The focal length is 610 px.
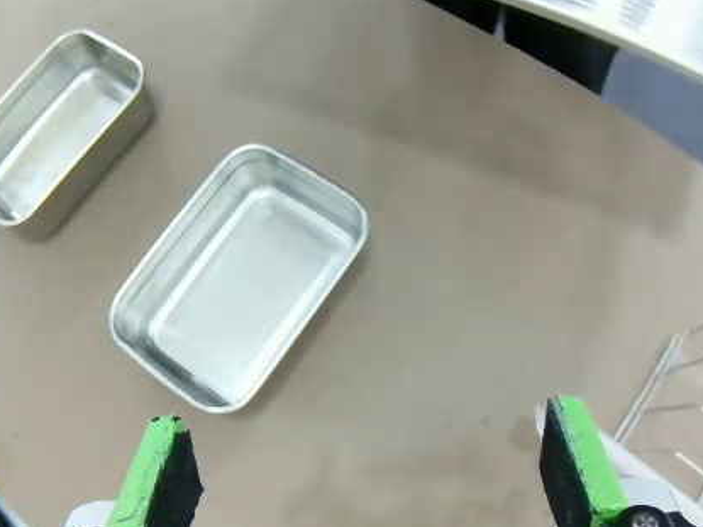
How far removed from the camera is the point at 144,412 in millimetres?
454

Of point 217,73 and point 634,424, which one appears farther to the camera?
point 217,73

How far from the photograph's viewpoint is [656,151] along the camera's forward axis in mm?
503

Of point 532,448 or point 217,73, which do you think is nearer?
point 532,448

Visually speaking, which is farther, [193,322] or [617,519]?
[193,322]

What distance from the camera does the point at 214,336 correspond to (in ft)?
1.542

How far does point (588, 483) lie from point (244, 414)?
0.378 metres

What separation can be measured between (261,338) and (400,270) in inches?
4.71

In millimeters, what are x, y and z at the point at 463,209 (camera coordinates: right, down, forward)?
(90, -44, 493)

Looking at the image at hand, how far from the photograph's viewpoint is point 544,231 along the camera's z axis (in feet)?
1.587

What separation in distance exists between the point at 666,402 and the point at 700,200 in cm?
18.5

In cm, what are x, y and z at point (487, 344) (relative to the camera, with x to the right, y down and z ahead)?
(10.2, 6.1, 45.6)

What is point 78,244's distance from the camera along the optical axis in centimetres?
50.4

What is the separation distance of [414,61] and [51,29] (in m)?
0.399

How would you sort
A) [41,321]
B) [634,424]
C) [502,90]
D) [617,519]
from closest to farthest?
[617,519]
[634,424]
[41,321]
[502,90]

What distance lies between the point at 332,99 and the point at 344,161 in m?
0.065

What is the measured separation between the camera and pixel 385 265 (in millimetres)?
482

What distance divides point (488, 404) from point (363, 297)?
0.125 m

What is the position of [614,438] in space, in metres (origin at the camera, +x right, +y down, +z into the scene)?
(0.198, 0.131, 0.424)

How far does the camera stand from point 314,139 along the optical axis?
0.522 metres

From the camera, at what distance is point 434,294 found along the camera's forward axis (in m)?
0.472

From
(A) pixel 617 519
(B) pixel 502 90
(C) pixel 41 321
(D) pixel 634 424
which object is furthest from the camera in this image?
(B) pixel 502 90

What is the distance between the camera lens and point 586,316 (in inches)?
18.07
